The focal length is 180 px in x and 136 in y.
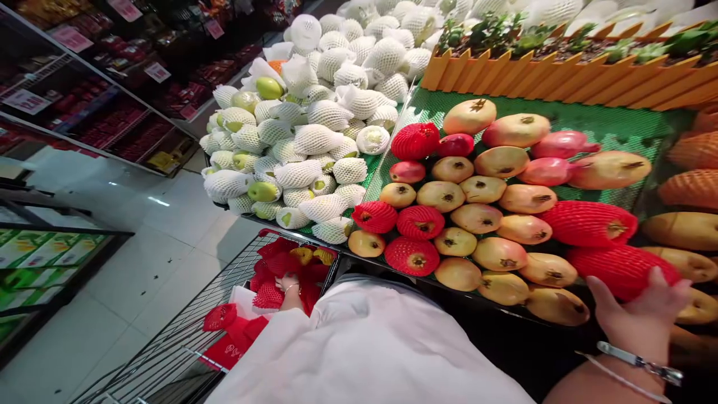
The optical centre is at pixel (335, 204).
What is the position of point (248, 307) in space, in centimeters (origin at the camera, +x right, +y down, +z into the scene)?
(-37.9, 59.2, 76.8)

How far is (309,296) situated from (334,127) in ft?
2.519

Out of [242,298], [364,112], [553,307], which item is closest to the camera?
[553,307]

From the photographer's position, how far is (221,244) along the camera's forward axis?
5.659 ft

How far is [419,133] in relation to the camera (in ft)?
1.185

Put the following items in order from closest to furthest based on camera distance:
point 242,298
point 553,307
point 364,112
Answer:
point 553,307
point 364,112
point 242,298

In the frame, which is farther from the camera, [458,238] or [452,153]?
[452,153]

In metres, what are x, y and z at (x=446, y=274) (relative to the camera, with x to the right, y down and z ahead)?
(0.233, 0.193, 0.370)

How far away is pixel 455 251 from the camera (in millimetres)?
363

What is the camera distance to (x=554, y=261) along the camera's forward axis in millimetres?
339

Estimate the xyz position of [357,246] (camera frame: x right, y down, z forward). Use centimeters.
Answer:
(5.0, 12.4, 39.9)

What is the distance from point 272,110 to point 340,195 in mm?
348

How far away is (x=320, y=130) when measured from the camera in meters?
0.426

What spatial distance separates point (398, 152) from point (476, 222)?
262 millimetres

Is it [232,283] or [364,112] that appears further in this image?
[232,283]

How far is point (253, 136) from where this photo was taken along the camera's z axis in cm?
46.3

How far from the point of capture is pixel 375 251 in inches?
15.28

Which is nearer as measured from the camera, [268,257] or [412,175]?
[412,175]

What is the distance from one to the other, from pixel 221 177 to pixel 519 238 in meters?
0.685

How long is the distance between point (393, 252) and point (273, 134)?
47.4 centimetres

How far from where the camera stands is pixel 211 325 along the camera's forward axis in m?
0.692

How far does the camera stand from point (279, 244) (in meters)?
0.851

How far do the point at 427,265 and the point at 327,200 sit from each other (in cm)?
28.7
